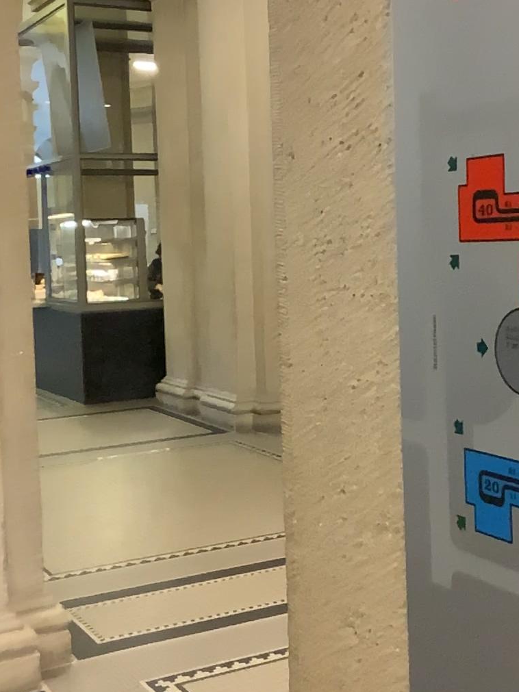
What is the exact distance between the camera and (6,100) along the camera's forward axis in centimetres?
418

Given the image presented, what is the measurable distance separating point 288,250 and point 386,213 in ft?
0.49

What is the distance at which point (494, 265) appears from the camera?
0.68 m

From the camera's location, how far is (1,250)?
13.8 ft

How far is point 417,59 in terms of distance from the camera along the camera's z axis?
29.1 inches

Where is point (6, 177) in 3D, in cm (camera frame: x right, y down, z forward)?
(-97, -65, 422)

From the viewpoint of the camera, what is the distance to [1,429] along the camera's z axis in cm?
423

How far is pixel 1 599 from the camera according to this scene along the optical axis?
13.6ft

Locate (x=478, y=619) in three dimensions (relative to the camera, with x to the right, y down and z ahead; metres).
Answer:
(0.15, 0.18, 0.73)

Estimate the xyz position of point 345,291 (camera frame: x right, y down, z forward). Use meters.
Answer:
(0.07, -0.04, 0.87)

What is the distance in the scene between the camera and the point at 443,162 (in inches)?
28.4

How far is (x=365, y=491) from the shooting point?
862mm

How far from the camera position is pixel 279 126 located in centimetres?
93
